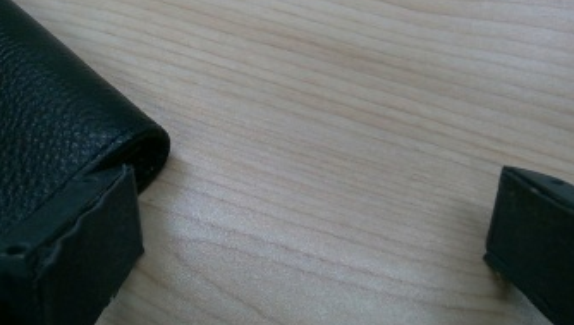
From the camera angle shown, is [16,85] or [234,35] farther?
[234,35]

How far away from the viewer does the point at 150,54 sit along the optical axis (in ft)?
0.41

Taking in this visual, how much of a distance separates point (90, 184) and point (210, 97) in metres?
0.05

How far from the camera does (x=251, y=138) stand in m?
0.11

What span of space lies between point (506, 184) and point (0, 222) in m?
0.10

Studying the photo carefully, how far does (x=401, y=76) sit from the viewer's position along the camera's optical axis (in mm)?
121

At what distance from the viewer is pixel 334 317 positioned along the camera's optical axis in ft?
0.29

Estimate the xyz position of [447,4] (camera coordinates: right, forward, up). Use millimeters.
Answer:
(59, 137, 58)

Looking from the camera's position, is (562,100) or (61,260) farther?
(562,100)

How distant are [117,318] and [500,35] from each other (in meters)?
0.15

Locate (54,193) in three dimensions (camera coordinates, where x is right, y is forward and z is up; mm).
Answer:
(-47, 74, -6)

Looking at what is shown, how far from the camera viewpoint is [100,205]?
0.217 ft

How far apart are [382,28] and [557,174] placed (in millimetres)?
71

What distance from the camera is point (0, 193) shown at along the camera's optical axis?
0.261 feet

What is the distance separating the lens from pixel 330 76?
12.1 cm

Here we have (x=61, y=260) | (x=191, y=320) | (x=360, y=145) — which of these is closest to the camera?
(x=61, y=260)

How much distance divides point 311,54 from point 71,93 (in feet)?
0.24

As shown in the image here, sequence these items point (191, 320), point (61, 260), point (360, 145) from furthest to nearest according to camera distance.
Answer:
point (360, 145), point (191, 320), point (61, 260)

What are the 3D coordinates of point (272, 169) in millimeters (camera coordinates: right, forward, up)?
(-4, 106, -2)

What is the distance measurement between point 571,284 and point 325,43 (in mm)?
94

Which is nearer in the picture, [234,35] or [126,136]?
[126,136]

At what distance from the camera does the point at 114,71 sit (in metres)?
0.12

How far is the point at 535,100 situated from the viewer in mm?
118
